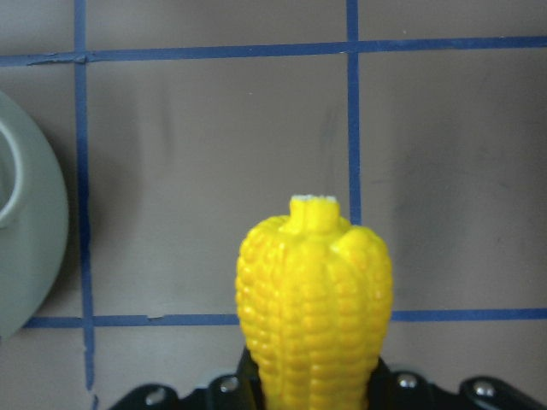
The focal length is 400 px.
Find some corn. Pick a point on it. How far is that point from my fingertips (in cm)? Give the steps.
Where the fingertips would meet: pixel (304, 349), depth ≈ 16.0 cm
Corn: pixel (314, 298), depth ≈ 10.5 cm
Forward = object depth - fingertip depth = 10.5 - 16.0 = -5.5 cm
Right of the fingertips ≈ -0.2 cm
Down from the fingertips ≈ -3.3 cm
Straight-line distance = √(forward² + right² + down²) = √((-5.5)² + (-0.2)² + (-3.3)²) = 6.4 cm
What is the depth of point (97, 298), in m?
0.35
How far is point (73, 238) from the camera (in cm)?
35.4
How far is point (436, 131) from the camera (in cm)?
34.2
